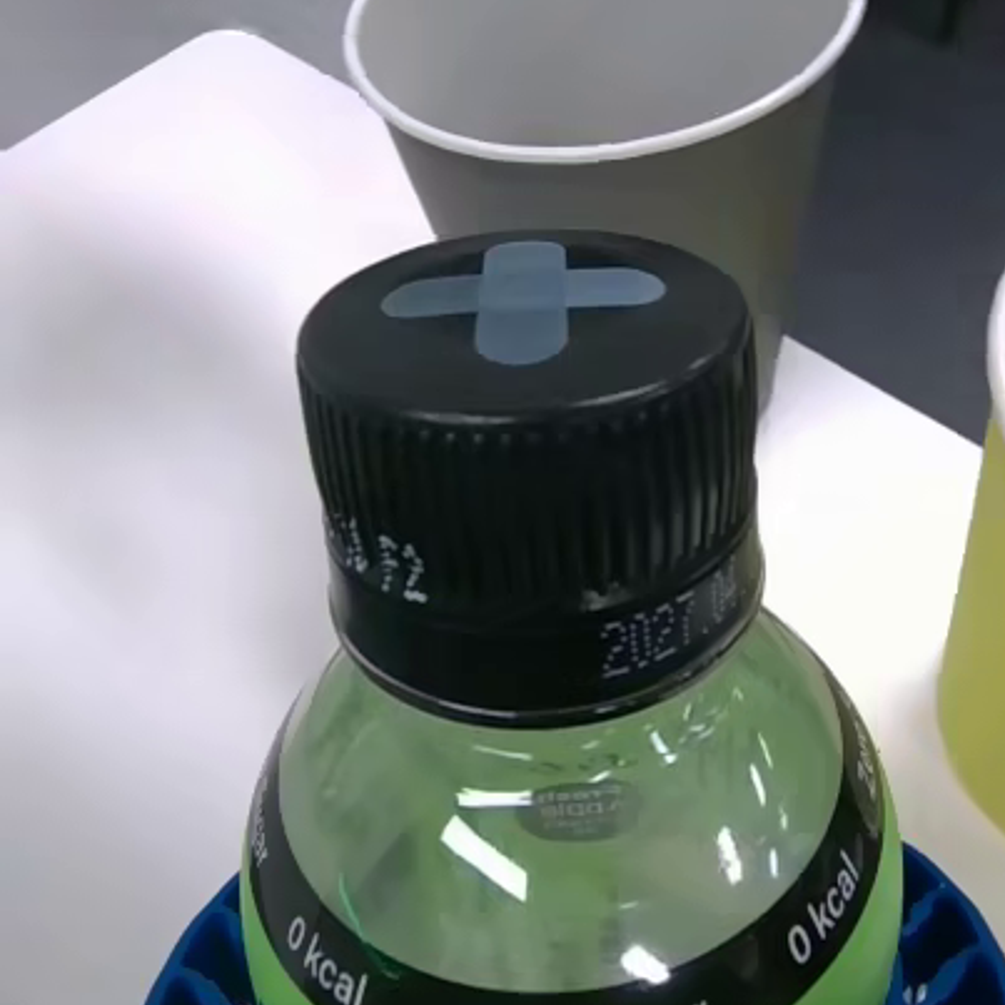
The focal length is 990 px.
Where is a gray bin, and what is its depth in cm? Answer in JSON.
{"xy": [612, 88], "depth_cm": 52.3}
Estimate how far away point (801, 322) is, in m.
1.551
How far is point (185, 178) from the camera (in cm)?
73.3
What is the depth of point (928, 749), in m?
0.438
